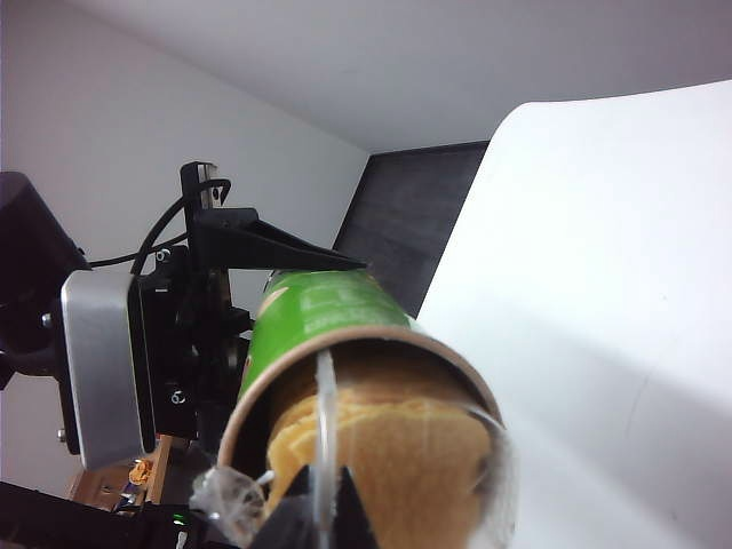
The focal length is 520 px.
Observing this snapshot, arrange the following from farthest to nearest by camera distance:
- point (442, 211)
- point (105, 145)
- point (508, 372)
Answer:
point (105, 145) → point (442, 211) → point (508, 372)

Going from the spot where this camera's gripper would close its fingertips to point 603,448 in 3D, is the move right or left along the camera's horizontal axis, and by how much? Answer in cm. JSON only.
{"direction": "right", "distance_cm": 15.5}

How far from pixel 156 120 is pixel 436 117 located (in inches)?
52.70

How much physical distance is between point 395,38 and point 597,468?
1.230 m

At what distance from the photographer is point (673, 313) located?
325 mm

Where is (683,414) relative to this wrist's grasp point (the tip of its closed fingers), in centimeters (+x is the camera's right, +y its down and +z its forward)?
(18.4, 4.3, 19.8)

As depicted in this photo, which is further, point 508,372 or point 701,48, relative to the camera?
point 701,48

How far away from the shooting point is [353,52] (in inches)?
59.18

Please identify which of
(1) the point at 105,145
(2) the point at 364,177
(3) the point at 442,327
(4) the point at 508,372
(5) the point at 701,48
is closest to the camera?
(4) the point at 508,372

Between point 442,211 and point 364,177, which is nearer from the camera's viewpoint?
point 442,211

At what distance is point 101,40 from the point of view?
2.211 metres

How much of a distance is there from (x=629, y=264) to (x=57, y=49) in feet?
8.203

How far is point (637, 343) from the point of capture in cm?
34.0

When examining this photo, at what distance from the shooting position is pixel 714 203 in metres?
0.328

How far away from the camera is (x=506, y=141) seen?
0.603 m

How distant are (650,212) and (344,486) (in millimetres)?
357

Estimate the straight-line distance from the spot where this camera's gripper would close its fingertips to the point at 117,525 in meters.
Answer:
0.505

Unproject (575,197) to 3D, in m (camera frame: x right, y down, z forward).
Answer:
(0.176, -0.065, 0.452)

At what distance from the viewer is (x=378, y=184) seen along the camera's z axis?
9.056 feet

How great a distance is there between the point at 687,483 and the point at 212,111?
2.522 m

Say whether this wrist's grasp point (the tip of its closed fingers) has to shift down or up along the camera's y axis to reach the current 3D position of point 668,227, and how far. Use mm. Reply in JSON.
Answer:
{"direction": "up", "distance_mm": 68}

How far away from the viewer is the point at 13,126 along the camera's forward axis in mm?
2165

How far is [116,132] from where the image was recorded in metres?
2.318

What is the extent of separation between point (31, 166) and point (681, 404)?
2.579m

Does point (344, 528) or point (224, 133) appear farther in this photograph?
point (224, 133)

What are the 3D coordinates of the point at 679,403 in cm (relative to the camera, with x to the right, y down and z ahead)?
(17.6, 7.4, 29.9)

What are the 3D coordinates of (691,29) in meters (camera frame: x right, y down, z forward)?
(0.529, -0.405, 0.863)
